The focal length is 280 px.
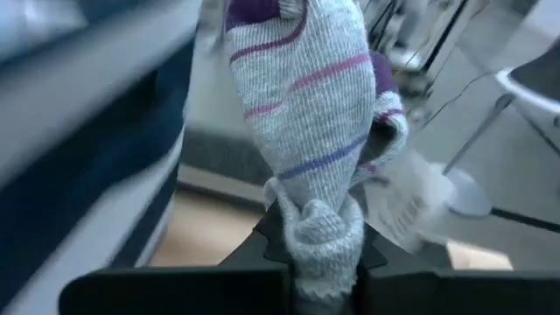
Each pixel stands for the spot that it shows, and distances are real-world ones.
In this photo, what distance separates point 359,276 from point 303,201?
22mm

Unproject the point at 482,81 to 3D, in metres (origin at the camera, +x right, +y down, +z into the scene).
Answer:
(2.032, -0.790, 2.840)

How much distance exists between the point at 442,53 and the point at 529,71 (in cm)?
144.6

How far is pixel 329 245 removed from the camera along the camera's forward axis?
0.063 meters

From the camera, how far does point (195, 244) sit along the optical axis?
327 millimetres

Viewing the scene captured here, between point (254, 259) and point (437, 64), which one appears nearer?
point (254, 259)

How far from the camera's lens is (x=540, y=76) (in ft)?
3.894

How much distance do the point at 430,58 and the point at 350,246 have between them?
9.521ft

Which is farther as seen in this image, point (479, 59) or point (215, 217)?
point (479, 59)

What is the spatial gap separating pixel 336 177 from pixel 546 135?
3.279 m

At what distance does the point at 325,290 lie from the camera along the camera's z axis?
63 mm

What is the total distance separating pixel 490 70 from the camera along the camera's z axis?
2.911m

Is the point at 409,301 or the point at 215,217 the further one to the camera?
the point at 215,217

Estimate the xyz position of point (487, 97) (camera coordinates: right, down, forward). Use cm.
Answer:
(191.7, -58.0, 261.1)

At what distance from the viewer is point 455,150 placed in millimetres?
1917

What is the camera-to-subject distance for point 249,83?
8.2 centimetres

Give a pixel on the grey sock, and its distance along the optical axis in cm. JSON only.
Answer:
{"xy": [319, 229], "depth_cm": 6.5}

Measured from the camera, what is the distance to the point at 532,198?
1.780m

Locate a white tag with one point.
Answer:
(410, 206)
